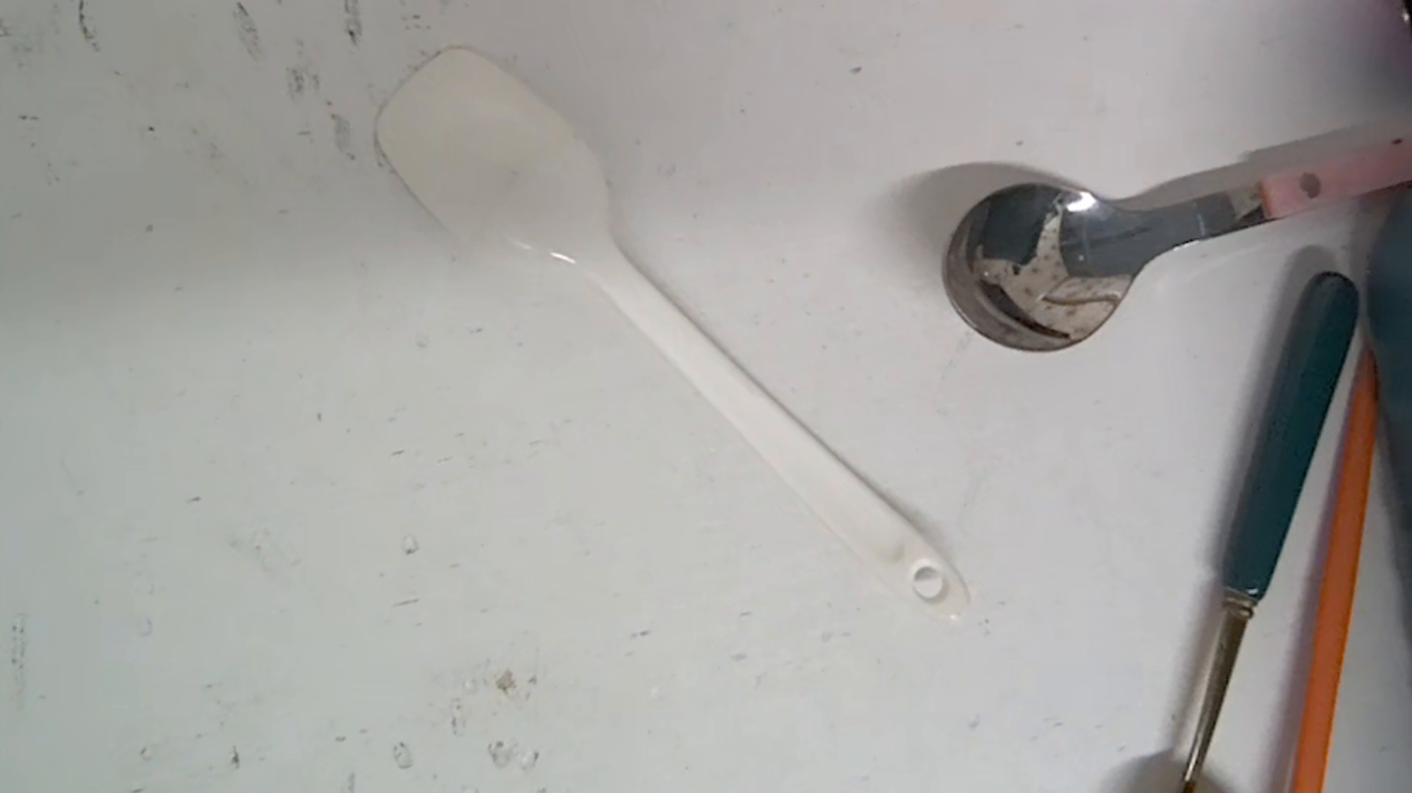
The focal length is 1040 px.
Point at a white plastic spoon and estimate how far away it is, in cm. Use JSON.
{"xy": [500, 178], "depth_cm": 26.0}
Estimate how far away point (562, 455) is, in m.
0.255
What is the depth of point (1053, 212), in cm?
25.7
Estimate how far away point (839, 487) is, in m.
0.261
